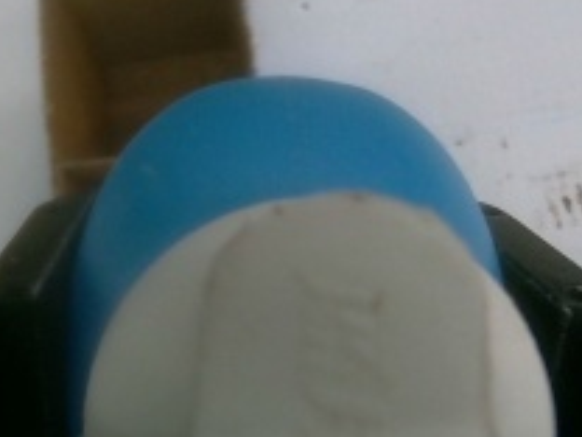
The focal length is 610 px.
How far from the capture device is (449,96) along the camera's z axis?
45.4 centimetres

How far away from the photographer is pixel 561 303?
3.23 inches

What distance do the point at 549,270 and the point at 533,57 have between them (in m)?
0.41

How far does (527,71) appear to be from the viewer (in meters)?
0.46

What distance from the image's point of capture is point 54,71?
11.24 inches

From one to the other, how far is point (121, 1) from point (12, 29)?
154 mm

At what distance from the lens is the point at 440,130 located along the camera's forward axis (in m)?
0.45

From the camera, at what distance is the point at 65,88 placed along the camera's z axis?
0.30 meters

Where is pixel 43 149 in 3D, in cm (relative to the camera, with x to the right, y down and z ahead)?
(-18.3, -5.1, 42.6)

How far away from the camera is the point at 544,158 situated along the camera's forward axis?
458 millimetres

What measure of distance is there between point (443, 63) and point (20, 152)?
31.5cm

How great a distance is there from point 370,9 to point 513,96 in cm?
11.9

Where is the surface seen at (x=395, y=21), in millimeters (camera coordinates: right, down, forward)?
(74, -143, 454)

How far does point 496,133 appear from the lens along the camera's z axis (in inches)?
17.95

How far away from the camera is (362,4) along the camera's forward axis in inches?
17.83

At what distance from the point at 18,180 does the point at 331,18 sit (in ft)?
0.85

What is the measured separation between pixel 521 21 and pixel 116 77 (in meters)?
0.29

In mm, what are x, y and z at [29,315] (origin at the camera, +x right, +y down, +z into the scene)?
(-32, 12, 71)
